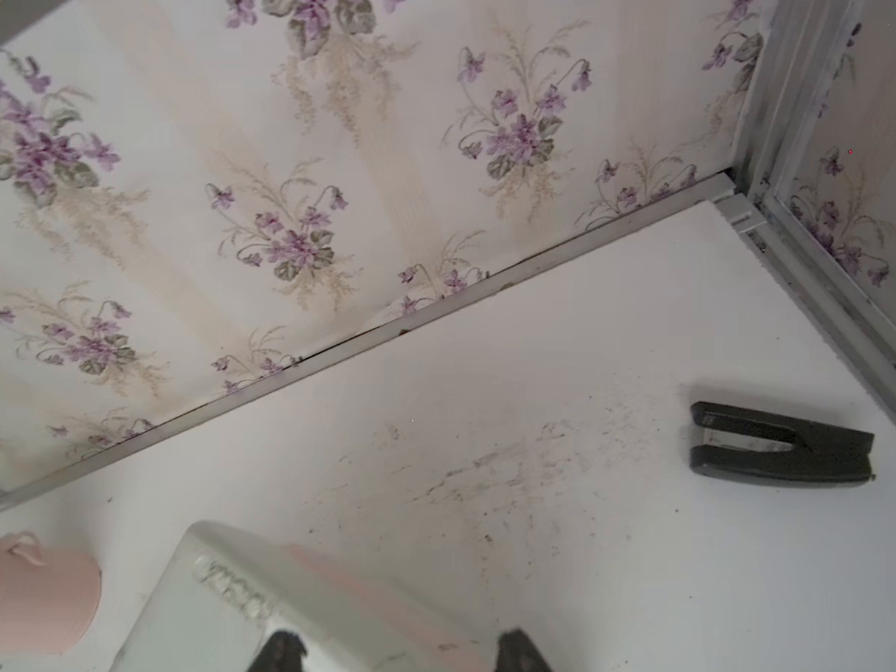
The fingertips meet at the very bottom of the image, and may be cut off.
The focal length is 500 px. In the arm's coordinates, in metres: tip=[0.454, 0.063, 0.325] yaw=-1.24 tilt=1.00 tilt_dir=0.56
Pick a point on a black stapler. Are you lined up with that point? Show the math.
Black stapler: pixel (779, 450)
Where the gripper would land if it went straight down: (537, 664)
Error right in the image ≈ 0.186 m
Error up in the image ≈ 0.129 m
Image right, in the arm's axes = (cos(yaw), sin(yaw)) = (cos(-1.24), sin(-1.24)) = (0.325, -0.946)
Image up, in the arm's axes = (-sin(yaw), cos(yaw)) = (0.946, 0.325)
Move = error right × image right + error up × image up = 0.186 × (0.325, -0.946) + 0.129 × (0.946, 0.325) = (0.182, -0.134) m
New position = tip + move = (0.454, 0.063) + (0.182, -0.134) = (0.636, -0.071) m
Length of the move = √(0.182² + (-0.134)²) = 0.226 m
Lined up (within 0.02 m)? 0.226 ≥ 0.02, so no
